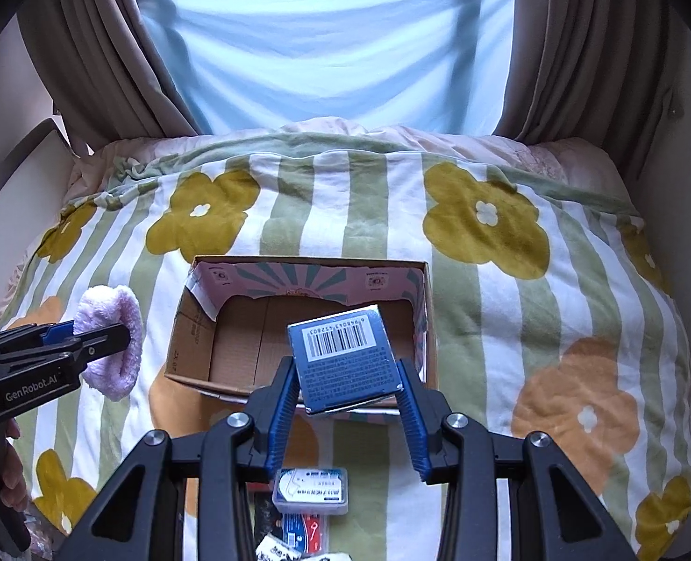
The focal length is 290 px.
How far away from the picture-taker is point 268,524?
0.250 metres

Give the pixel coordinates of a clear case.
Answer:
[310, 490]

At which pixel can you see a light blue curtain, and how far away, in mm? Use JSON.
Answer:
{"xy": [326, 54], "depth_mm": 672}

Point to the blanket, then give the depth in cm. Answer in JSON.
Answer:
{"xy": [485, 325], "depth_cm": 38.0}

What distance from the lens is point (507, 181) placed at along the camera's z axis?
0.510 metres

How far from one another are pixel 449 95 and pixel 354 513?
42.00 inches

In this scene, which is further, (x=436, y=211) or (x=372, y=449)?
(x=436, y=211)

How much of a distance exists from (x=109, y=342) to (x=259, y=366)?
0.867 ft

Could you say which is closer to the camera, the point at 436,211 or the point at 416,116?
the point at 436,211

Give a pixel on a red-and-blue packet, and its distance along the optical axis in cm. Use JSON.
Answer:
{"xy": [309, 532], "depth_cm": 24.1}

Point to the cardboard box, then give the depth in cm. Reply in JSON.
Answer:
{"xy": [232, 353], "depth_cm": 39.3}

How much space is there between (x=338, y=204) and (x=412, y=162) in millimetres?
183

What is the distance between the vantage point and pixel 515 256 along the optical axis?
0.434m

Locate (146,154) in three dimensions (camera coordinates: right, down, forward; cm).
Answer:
(-62.7, -41.0, 68.4)

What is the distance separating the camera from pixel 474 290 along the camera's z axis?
0.391 m

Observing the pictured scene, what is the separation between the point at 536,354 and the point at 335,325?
39.3 centimetres

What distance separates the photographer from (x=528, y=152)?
0.583 meters

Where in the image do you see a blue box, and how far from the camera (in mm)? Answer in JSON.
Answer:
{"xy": [345, 362], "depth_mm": 103}

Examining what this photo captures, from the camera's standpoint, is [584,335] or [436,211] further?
[436,211]

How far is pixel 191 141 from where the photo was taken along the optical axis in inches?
27.58

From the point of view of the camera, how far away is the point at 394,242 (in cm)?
44.9

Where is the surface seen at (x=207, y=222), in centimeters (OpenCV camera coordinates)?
(-26.6, -11.5, 50.1)

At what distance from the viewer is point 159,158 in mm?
666
